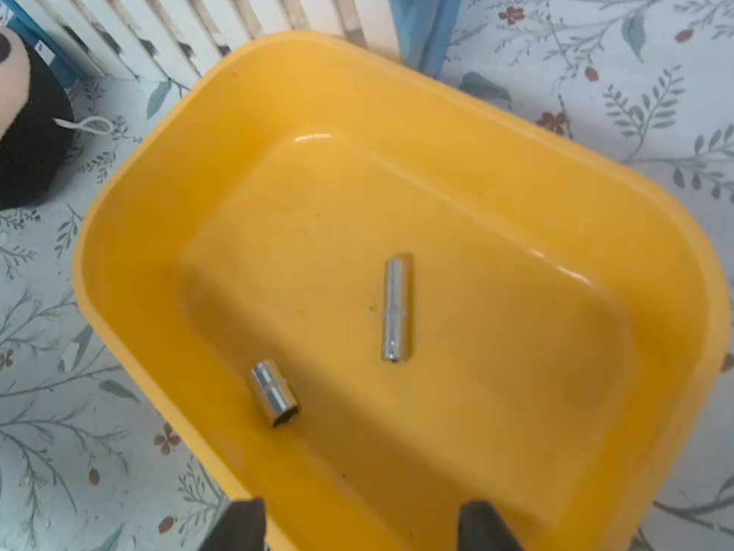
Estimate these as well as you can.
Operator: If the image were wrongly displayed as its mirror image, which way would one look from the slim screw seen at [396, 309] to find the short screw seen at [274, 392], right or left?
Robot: right
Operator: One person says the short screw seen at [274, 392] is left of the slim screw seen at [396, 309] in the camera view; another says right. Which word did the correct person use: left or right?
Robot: left
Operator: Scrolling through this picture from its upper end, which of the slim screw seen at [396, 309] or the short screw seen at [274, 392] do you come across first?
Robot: the slim screw
